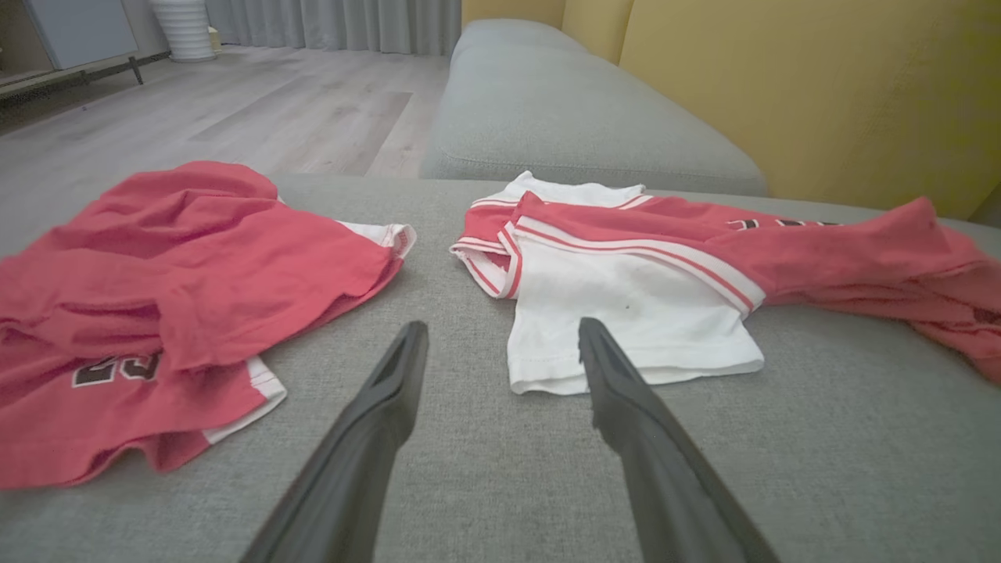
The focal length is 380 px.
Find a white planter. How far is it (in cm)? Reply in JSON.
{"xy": [196, 45], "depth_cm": 244.5}
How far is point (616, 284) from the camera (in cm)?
22.2
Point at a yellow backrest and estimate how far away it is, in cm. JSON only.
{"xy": [846, 87], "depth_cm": 51.4}
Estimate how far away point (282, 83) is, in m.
2.15
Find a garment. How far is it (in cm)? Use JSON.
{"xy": [189, 272], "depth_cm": 20.1}
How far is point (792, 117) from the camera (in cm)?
60.7
